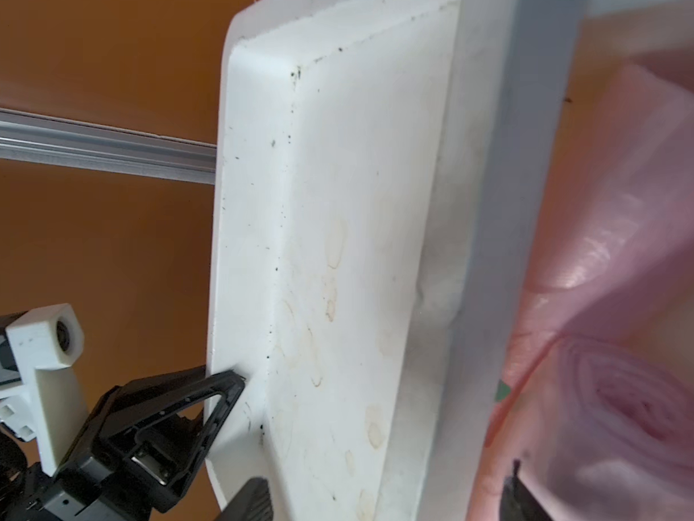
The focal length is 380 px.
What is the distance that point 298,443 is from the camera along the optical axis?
0.225 meters

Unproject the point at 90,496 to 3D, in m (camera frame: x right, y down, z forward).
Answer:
(-0.148, 0.129, 0.232)

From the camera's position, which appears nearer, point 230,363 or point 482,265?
point 482,265

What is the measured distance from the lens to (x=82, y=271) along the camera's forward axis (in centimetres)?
55.3

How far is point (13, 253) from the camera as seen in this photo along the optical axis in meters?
0.528

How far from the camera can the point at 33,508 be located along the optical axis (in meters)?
0.242

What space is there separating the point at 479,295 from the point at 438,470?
0.152 feet

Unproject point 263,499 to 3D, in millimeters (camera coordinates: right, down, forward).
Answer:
(-20, 53, 91)

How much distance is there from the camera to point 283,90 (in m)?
0.231

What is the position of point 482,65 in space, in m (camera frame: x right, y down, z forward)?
(0.030, -0.039, 0.083)

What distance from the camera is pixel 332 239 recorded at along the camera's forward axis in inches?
7.26

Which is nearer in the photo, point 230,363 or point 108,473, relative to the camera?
point 108,473

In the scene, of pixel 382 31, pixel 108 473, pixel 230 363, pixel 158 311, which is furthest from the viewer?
pixel 158 311

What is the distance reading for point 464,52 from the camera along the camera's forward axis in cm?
8.7

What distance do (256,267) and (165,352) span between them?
0.379m

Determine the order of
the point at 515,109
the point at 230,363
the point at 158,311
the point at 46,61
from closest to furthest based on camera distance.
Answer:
the point at 515,109 → the point at 230,363 → the point at 46,61 → the point at 158,311

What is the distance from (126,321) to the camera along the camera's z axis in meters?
0.559

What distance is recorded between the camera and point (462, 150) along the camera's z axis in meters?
0.088

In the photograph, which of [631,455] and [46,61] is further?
[46,61]

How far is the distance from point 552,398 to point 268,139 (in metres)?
0.203

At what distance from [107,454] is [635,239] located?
28.4cm

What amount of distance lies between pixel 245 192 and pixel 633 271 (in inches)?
8.33

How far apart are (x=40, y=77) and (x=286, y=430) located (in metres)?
0.480
